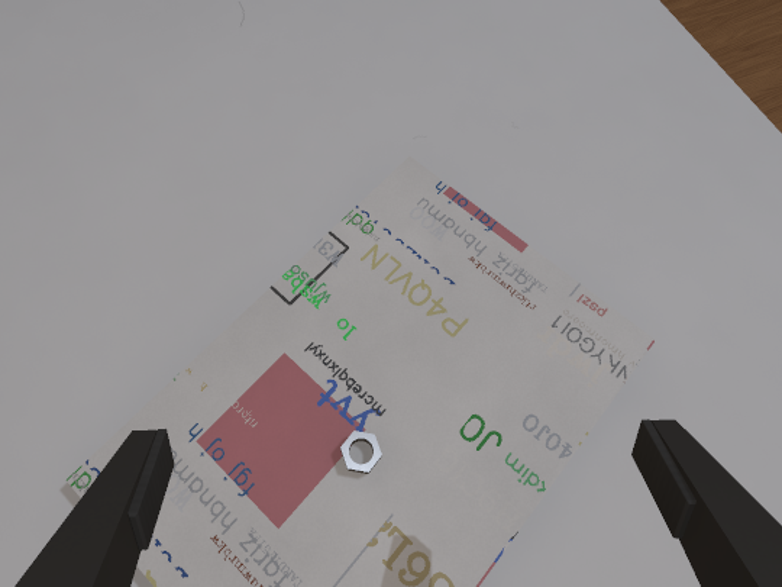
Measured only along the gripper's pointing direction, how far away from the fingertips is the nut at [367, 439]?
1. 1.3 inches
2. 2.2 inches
2
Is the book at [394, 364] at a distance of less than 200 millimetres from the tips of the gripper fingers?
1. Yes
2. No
1
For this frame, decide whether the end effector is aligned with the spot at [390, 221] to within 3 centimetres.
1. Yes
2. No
1
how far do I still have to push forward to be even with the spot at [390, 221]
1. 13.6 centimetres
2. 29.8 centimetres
1
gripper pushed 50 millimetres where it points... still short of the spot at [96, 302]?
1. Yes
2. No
1
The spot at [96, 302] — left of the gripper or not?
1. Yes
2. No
1
